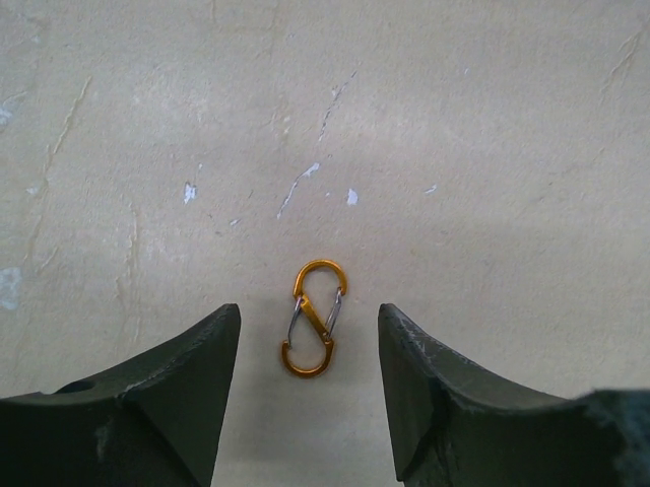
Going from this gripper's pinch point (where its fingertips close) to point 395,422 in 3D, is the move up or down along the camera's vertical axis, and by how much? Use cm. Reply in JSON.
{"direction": "down", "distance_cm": 2.5}

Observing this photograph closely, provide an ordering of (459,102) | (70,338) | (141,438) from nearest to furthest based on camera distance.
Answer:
(141,438), (70,338), (459,102)

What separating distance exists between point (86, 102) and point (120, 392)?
0.491 ft

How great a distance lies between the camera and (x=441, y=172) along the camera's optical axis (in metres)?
0.183

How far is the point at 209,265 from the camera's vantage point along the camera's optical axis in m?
0.171

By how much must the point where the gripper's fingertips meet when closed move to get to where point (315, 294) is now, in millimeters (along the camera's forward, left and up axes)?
(26, -2, 4)

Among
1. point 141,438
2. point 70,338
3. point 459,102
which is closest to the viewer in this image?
point 141,438

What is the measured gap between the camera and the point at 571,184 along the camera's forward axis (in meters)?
0.189

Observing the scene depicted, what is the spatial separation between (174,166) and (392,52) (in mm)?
112

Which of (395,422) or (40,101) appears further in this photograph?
(40,101)

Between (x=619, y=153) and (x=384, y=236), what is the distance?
12.5 centimetres

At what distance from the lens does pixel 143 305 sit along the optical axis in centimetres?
16.8

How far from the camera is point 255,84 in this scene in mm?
176

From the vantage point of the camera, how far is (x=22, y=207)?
0.164m

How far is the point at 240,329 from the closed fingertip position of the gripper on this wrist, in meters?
0.030

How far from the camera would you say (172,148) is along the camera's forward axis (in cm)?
17.1

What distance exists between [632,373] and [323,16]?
0.736 feet

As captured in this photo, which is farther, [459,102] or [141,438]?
[459,102]

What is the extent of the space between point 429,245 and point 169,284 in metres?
0.116

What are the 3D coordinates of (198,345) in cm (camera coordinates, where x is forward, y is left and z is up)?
(10.0, 3.3, -2.5)

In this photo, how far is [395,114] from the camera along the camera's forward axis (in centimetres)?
18.1

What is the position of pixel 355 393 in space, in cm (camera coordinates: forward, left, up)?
(17.6, -1.1, -6.5)

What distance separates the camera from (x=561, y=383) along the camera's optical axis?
185mm

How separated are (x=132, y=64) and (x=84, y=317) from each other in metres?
0.111

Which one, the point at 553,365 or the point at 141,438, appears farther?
the point at 553,365

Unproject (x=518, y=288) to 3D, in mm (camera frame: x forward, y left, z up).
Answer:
(185, -88, -20)

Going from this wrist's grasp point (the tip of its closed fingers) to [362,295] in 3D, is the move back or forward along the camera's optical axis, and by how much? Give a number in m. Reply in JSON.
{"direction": "forward", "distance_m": 0.029}
